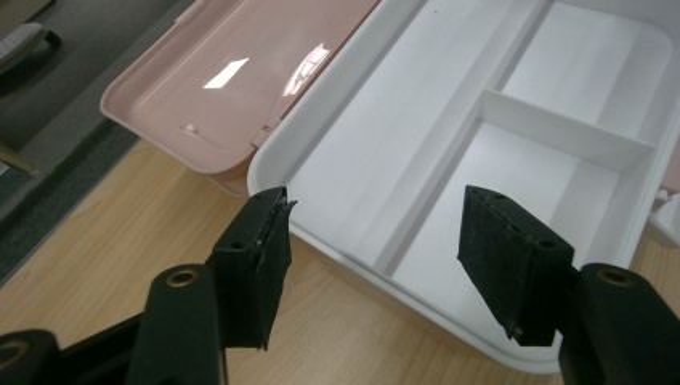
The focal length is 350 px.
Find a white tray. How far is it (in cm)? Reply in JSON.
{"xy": [509, 97], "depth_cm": 17.2}
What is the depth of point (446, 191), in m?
0.17
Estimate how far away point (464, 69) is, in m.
0.20
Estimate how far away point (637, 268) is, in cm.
23.8
